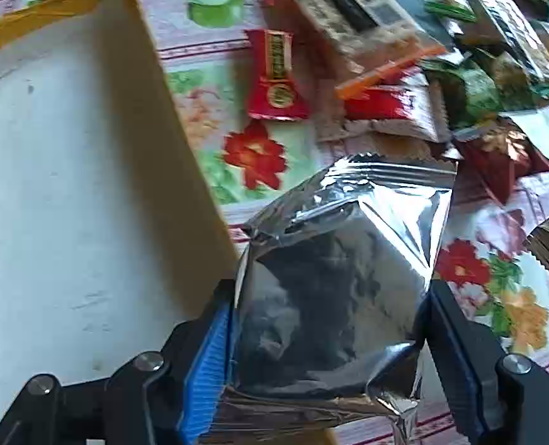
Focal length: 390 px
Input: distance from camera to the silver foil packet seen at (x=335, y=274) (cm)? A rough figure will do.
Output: About 10 cm
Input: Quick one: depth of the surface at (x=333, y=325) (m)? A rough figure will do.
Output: About 0.10 m
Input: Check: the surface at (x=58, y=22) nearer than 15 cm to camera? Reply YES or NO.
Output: NO
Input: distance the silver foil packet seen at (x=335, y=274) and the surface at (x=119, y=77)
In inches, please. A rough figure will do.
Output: About 7 in
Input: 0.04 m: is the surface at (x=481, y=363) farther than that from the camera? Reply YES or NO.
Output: YES
